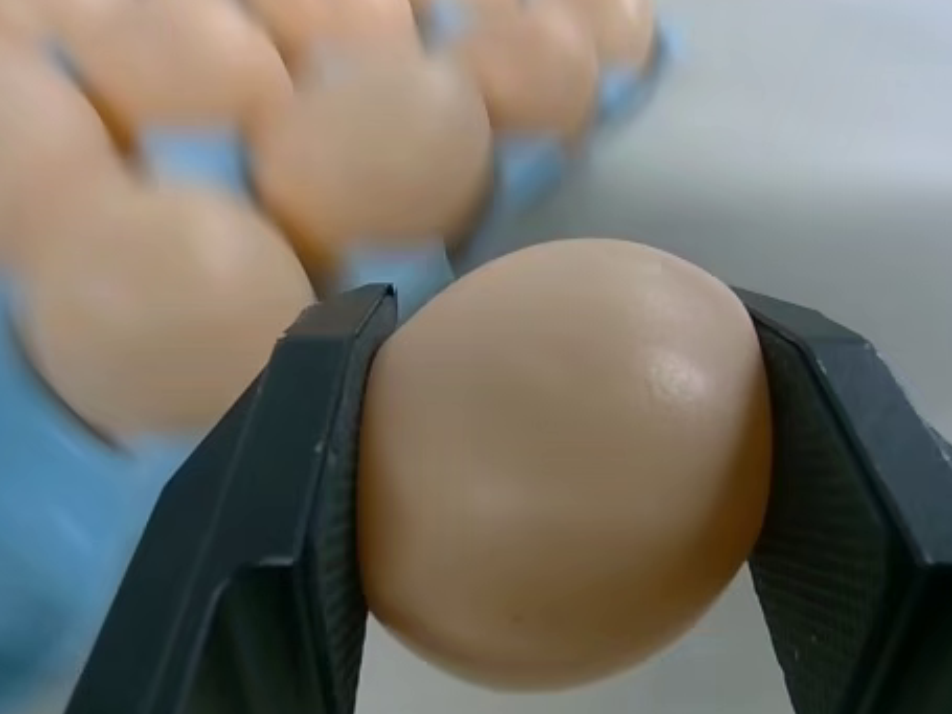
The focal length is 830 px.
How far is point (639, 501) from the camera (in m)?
0.07
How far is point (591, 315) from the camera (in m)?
0.08
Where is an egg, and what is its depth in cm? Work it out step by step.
Position in the image: (565, 436)
Opposite edges: (360, 465), (768, 465)
Apparent size = 768 - 360 = 408 px
Physical size ≈ 3.9 cm
Depth = focal length * physical size / apparent size = 830 * 3.9 / 408 = 7.9 cm
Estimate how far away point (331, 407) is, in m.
0.07
